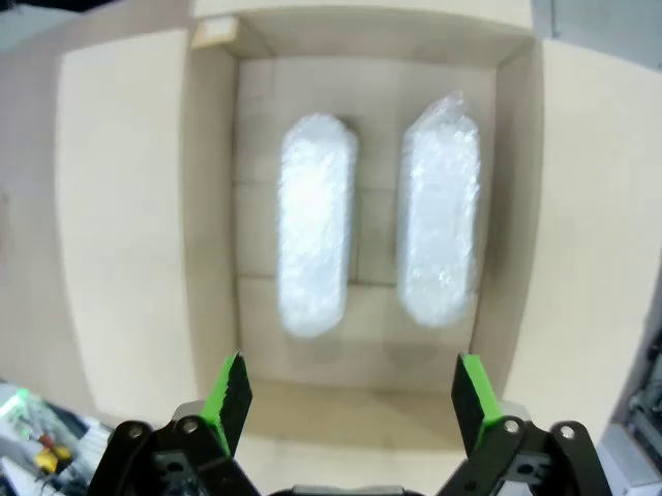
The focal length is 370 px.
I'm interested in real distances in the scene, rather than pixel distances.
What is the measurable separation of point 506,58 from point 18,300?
713 mm

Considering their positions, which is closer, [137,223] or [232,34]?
[232,34]

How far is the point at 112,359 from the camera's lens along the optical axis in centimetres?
28.8

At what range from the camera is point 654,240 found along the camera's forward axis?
21.4cm

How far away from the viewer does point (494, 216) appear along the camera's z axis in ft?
1.047

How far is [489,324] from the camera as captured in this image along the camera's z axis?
31.6 cm

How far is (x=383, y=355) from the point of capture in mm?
380

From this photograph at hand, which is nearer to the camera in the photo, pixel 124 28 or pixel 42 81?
pixel 124 28

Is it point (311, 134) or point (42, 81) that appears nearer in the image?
point (311, 134)

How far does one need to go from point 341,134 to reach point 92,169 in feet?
0.647

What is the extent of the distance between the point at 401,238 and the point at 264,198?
142mm

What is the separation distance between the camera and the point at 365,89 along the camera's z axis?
0.318 meters

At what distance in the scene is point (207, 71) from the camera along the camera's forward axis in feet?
0.872

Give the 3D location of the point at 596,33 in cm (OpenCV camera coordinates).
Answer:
(102.3, -86.9, 99.0)

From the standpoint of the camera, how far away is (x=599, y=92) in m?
0.197

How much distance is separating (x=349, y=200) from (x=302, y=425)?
0.698 feet

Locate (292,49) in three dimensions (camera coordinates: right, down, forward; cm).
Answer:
(-3.5, -18.5, 29.4)

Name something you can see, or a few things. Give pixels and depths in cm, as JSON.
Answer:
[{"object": "cardboard box", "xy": [362, 35], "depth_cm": 25.7}]
